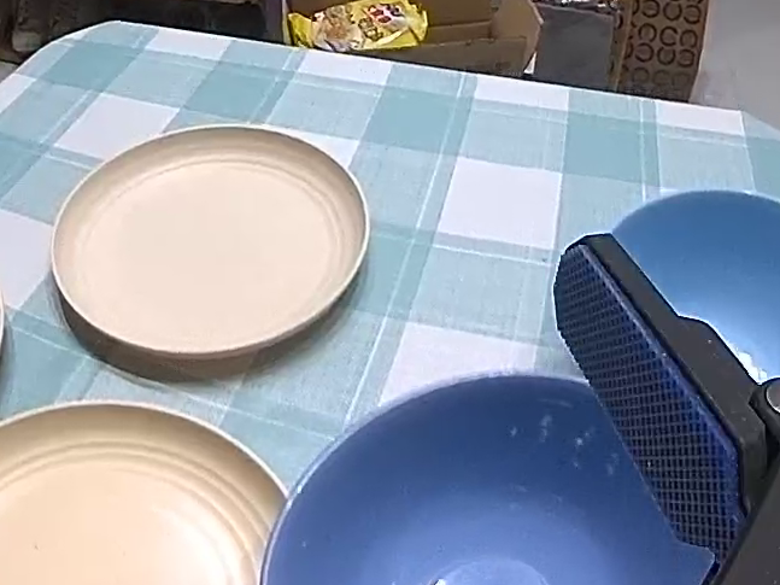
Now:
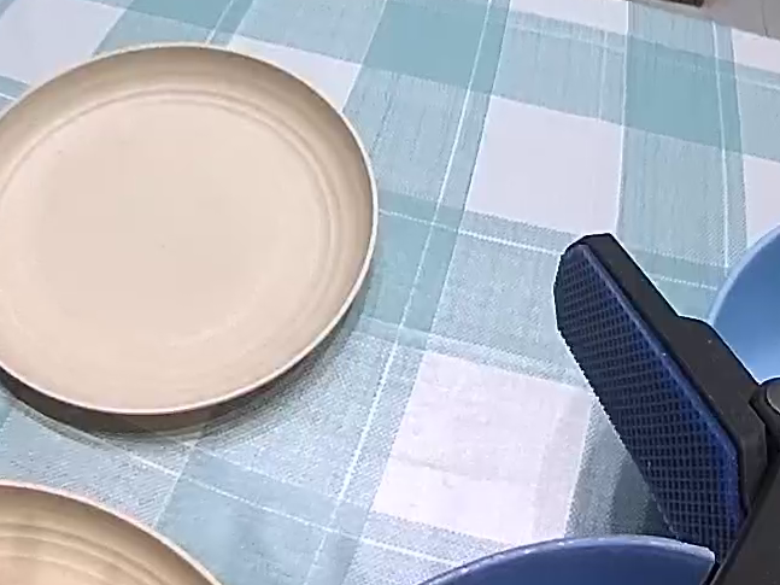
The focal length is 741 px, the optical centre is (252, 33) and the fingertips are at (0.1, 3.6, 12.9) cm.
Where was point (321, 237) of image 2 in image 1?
[328, 248]
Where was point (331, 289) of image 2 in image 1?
[334, 280]
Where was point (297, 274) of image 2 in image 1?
[309, 272]
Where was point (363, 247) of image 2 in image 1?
[357, 253]
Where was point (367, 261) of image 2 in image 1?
[359, 261]
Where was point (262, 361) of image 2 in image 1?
[282, 325]
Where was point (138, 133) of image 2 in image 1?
[190, 189]
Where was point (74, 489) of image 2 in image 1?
[156, 404]
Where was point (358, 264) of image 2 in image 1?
[353, 263]
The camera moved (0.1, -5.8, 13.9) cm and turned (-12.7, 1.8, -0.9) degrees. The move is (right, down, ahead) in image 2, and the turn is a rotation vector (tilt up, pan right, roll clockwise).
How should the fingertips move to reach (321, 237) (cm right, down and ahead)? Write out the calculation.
In image 1: (328, 248)
Lens distortion: small
Corrected for the turn = (328, 248) rotated by (12.7, -1.8, 0.9) degrees = (300, 79)
Parallax in y = 79 - 237 = -158 px
Pixels from centre = 79 - 33 = 46 px
Depth = (focal length * move down - pixels from centre * move ahead) / parallax = (741 * (-5.8) - 46 * 13.9) / (-158) = (-4297.8 - 639.4) / (-158) = -4937.2 / (-158) = 31.2 cm
Right of the camera: about 3.0 cm
Down from the camera: about 8.8 cm
Offset = (right, down, depth) - fingertips = (3.0, 8.8, 31.2) - (0.1, 3.6, 12.9) = (2.9, 5.2, 18.3) cm
If I closed now, would that point be between the fingertips? no
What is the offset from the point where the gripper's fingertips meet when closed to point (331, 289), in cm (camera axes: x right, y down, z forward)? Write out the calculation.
In image 1: (334, 280)
Lens distortion: small
Corrected for the turn = (334, 280) rotated by (12.7, -1.8, 0.9) degrees = (305, 108)
Parallax in y = 108 - 289 = -181 px
Pixels from centre = 108 - 33 = 75 px
Depth = (focal length * move down - pixels from centre * move ahead) / parallax = (741 * (-5.8) - 75 * 13.9) / (-181) = (-4297.8 - 1042.5) / (-181) = -5340.3 / (-181) = 29.5 cm
Right of the camera: about 3.3 cm
Down from the camera: about 10.7 cm
Offset = (right, down, depth) - fingertips = (3.3, 10.7, 29.5) - (0.1, 3.6, 12.9) = (3.2, 7.1, 16.6) cm
If I closed now, would that point be between the fingertips? no
